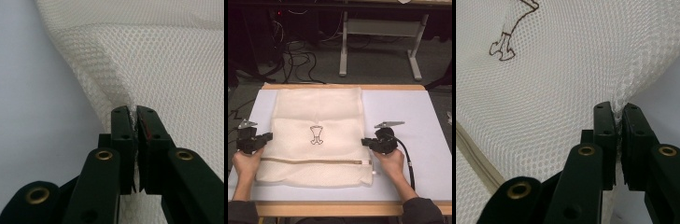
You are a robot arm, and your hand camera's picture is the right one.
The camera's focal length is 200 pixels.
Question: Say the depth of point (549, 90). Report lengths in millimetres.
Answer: approximately 173 millimetres

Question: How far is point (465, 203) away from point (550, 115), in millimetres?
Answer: approximately 79 millimetres

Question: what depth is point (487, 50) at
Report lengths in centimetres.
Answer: approximately 22.7 centimetres

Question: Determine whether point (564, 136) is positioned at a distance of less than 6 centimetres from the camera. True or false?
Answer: false

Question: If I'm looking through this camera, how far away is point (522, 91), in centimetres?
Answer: approximately 18.6 centimetres

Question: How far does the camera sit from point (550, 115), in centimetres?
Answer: approximately 16.1 centimetres

